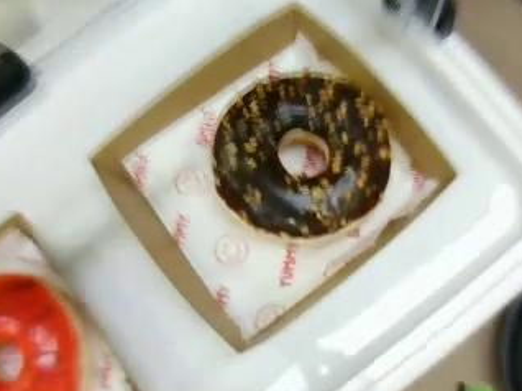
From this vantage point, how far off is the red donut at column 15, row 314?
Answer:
Approximately 28.9 cm.
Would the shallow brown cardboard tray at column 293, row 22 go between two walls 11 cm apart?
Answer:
No.
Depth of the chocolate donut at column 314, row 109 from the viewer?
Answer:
Approximately 29.2 cm.
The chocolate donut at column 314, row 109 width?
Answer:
Approximately 8.8 cm.
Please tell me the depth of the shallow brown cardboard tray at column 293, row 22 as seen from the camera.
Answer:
Approximately 31.5 cm.
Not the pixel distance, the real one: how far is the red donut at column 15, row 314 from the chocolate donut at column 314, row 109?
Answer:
Approximately 18.6 cm.
